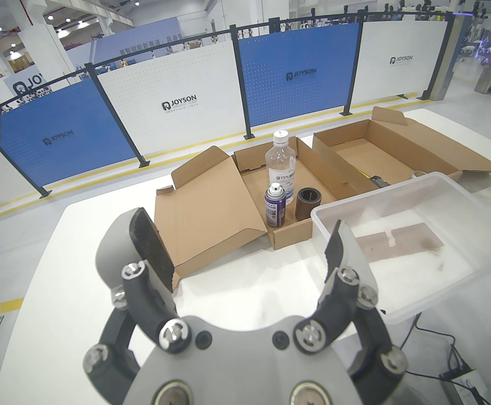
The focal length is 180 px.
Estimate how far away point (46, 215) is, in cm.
208.2
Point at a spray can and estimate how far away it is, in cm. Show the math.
Location: (275, 196)
Edges: (265, 204), (285, 204)
Span in pixels = 285 - 265 = 20 px
Physical span ≈ 4.2 cm
Distance = focal length * physical span / span in pixels = 180 * 4.2 / 20 = 37.8 cm
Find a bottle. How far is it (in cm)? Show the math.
Location: (280, 158)
Edges: (266, 167), (294, 167)
Span in pixels = 294 - 266 = 28 px
Physical span ≈ 6.1 cm
Distance = focal length * physical span / span in pixels = 180 * 6.1 / 28 = 39.2 cm
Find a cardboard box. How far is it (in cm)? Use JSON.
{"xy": [389, 145], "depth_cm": 54.7}
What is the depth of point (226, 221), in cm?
41.0
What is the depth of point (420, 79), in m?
2.415
